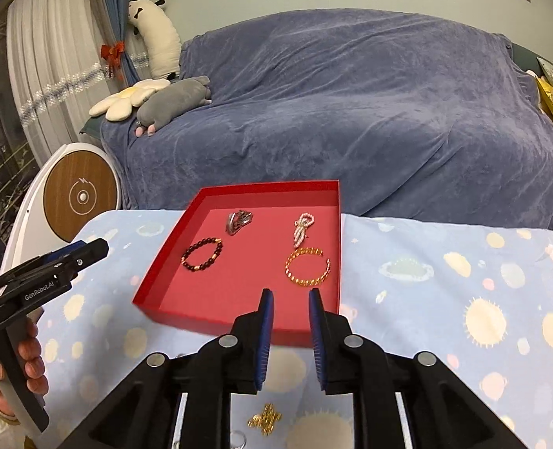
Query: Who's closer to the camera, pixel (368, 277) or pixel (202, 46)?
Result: pixel (368, 277)
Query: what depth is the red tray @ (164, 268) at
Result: 31.7 centimeters
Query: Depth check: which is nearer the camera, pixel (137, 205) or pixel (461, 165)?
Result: pixel (461, 165)
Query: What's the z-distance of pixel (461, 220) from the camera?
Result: 64.9 centimeters
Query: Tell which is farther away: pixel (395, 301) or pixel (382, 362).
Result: pixel (395, 301)
